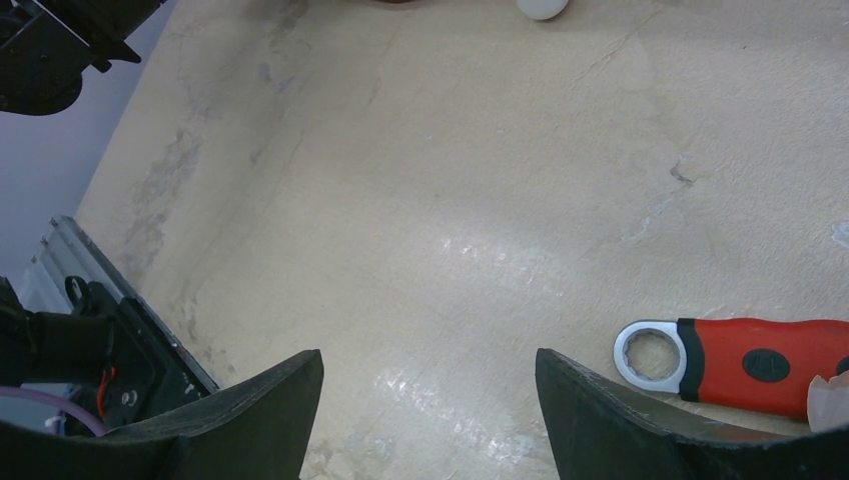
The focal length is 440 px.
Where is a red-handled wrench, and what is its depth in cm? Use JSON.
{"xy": [753, 360], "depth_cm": 16.5}
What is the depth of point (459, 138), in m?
0.28
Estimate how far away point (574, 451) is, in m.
0.11
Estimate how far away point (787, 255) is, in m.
0.18
